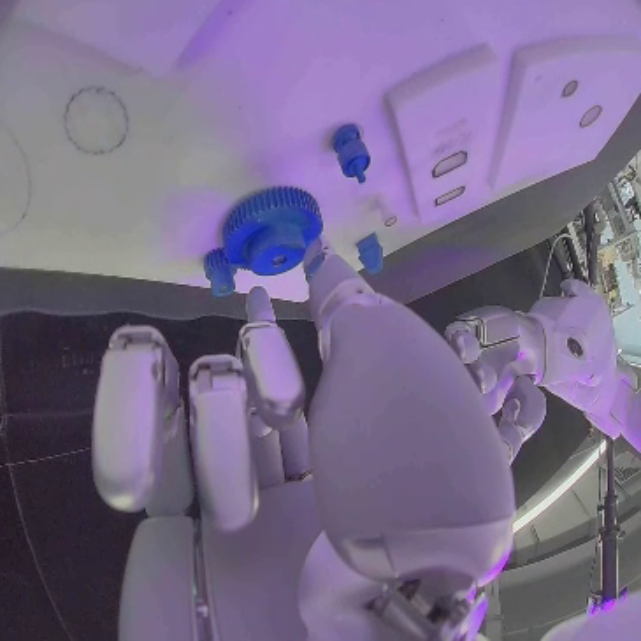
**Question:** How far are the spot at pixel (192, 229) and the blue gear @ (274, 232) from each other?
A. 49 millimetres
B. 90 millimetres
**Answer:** A.

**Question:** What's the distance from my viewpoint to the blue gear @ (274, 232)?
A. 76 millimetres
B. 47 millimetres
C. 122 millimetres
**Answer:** C.

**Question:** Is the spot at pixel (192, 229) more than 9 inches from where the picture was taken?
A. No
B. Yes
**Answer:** A.

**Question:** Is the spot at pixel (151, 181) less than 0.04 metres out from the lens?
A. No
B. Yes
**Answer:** A.

